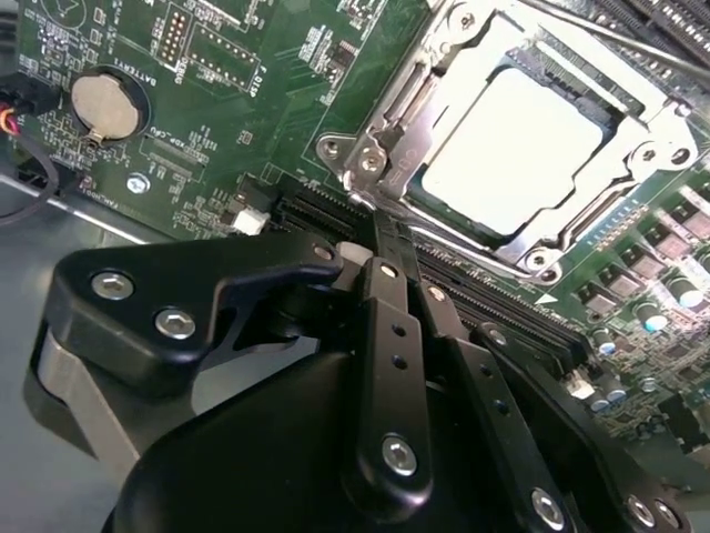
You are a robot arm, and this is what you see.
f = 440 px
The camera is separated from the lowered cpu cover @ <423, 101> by 12.6 cm.
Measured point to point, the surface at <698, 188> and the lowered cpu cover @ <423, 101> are 9.7 cm apart.
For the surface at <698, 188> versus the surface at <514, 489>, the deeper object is the surface at <698, 188>.
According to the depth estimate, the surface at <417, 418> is 7.1 cm from the camera.
